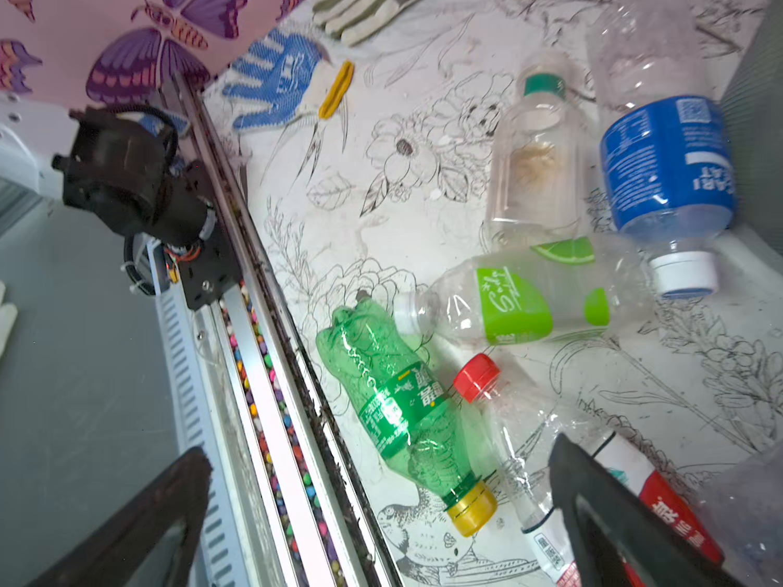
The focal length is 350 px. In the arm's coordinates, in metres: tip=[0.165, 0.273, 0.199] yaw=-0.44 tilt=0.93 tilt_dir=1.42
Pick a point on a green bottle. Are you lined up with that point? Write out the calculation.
Green bottle: at (403, 408)
Where the gripper would land if it went straight down: (466, 448)
Gap right in the picture ≈ -0.034 m
Gap up in the picture ≈ 0.023 m
Picture right, in the arm's axes = (cos(yaw), sin(yaw)) = (cos(-0.44), sin(-0.44)) = (0.905, -0.426)
Picture up, in the arm's axes = (-sin(yaw), cos(yaw)) = (0.426, 0.905)
Move = gap right × picture right + gap up × picture up = -0.034 × (0.905, -0.426) + 0.023 × (0.426, 0.905) = (-0.021, 0.035) m
Goal = tip + move = (0.165, 0.273) + (-0.021, 0.035) = (0.144, 0.308) m
Length of the move = √((-0.021)² + 0.035²) = 0.041 m
Lined up (within 0.02 m)? 0.041 ≥ 0.02, so no
